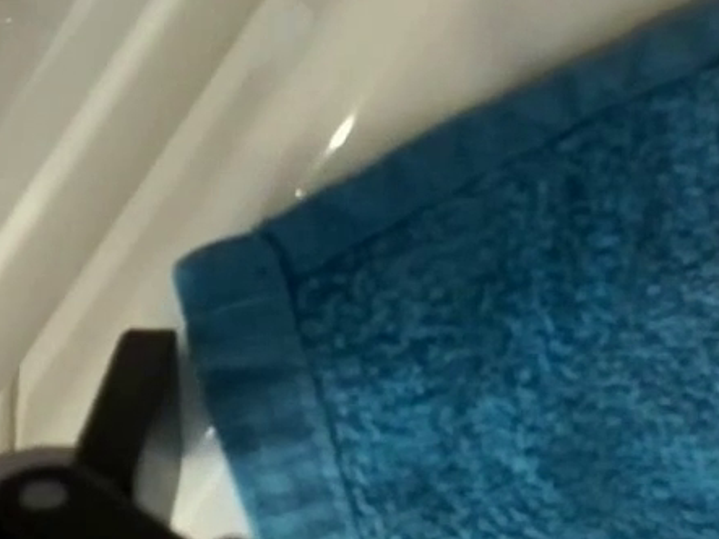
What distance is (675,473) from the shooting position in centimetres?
18.3

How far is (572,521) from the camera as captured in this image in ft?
0.59

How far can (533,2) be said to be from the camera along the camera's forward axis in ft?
0.50

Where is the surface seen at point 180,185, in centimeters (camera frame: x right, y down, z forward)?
(-2.7, -1.2, 17.5)

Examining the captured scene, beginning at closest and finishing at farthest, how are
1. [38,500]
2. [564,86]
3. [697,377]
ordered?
[38,500] → [564,86] → [697,377]

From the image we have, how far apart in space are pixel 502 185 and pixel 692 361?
0.04 metres

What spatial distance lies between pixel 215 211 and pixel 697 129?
6.5 centimetres

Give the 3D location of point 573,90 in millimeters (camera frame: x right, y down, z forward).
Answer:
(27, -23, 152)

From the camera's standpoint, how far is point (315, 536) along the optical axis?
167mm

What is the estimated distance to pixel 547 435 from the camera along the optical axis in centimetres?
17.1

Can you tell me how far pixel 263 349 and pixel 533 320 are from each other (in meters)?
0.04

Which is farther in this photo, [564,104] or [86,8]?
[86,8]

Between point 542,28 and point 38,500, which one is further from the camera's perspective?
point 542,28

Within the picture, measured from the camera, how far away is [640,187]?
0.16 m

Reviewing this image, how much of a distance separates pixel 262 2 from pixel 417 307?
7.3cm

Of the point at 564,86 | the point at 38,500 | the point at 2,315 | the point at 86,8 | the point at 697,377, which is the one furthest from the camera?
the point at 86,8

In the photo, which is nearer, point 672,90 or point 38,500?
point 38,500

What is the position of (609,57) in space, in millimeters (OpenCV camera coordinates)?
(31, -27, 152)

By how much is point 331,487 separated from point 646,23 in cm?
7.4

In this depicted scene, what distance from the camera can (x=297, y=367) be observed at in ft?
0.51

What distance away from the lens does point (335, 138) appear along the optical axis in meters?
0.16

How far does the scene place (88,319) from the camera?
0.18 m

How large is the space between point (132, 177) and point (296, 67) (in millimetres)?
58
